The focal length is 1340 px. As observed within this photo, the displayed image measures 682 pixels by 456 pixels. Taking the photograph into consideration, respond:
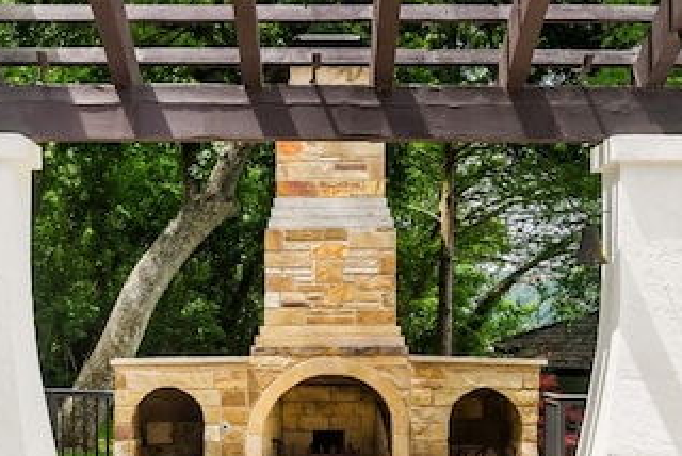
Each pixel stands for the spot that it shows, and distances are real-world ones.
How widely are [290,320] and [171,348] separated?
22.4ft

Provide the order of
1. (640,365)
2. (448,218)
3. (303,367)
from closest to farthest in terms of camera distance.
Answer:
(640,365) → (303,367) → (448,218)

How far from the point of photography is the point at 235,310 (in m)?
16.1

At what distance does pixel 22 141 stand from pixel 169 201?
28.4 feet

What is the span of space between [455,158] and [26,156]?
25.5ft

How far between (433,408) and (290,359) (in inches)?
40.9

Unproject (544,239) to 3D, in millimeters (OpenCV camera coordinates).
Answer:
(2427, 143, 15996)

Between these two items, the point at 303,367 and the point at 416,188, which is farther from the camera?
the point at 416,188

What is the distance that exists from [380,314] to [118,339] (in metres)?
5.37

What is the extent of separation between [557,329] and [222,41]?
221 inches

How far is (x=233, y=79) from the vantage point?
14.4 metres

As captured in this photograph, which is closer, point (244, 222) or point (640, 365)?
point (640, 365)

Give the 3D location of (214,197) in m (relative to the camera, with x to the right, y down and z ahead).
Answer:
(-1.34, -0.32, 14.17)

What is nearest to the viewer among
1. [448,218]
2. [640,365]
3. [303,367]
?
[640,365]

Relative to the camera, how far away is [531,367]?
30.2ft

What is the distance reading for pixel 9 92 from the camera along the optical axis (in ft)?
23.2

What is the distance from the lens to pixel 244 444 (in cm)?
904

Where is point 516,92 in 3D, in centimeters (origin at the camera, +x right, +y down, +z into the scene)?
(93, -71, 712)

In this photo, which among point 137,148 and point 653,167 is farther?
point 137,148

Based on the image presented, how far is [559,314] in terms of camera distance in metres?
16.4

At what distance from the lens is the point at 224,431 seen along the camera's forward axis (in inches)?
356

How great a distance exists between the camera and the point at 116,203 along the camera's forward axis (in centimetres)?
1552

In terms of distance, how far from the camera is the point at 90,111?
23.3ft
